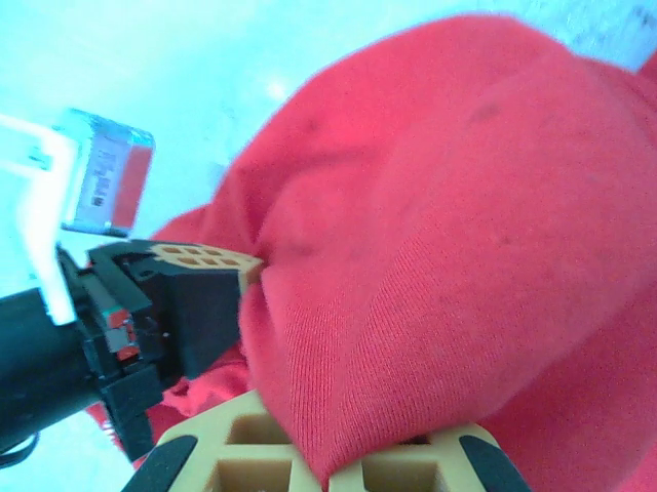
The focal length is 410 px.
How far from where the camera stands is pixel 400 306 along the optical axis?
0.259 feet

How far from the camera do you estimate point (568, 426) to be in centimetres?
13.0

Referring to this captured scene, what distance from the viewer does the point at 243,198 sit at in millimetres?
250

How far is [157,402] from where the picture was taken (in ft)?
0.511

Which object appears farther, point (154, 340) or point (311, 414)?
point (154, 340)

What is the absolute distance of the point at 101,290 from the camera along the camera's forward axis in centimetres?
15.6

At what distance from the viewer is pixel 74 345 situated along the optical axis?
0.155 meters

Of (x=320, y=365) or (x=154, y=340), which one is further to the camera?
(x=154, y=340)

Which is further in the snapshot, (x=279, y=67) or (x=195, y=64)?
(x=195, y=64)

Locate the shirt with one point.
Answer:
(441, 255)

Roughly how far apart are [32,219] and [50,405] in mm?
71

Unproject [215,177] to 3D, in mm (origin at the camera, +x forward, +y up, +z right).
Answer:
(304, 49, -83)

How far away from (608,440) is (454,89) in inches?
6.02

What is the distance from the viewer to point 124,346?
0.479ft

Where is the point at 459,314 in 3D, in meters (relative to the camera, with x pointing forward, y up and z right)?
(0.077, -0.013, 0.025)

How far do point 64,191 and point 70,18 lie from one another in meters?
0.398

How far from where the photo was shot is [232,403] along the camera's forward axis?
75 mm

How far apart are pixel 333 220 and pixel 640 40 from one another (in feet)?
0.526
